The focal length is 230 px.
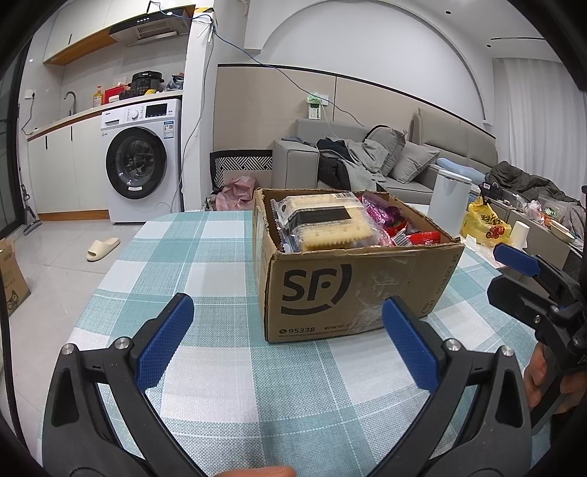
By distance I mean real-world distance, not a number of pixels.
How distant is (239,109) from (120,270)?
1.952 metres

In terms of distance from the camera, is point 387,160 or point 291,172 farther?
point 387,160

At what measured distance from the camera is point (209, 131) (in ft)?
5.462

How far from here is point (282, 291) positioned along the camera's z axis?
0.173m

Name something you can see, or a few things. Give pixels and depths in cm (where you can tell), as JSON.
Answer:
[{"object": "open cardboard box", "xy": [352, 290], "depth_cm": 18.3}, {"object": "yellow bag", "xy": [484, 224]}, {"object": "teal checked cloth", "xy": [220, 264], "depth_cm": 32.9}, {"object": "washing machine", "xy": [141, 161], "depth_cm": 133.0}]

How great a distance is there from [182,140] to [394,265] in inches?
59.30

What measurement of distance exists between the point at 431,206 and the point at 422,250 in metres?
0.724

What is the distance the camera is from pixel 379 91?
1.985 meters

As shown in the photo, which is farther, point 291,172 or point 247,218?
point 291,172

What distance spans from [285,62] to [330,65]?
45.3cm

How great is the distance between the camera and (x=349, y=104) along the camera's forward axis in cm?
200.7

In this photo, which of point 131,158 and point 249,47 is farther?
point 249,47

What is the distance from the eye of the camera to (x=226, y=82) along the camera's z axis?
1683mm

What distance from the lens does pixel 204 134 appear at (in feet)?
4.838

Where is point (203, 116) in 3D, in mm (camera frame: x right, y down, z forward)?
(-584, -794, 1344)

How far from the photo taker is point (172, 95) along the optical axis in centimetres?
116.5

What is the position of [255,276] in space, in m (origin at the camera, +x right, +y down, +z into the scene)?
(-0.046, 0.064, 0.312)

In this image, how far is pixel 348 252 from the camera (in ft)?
0.550
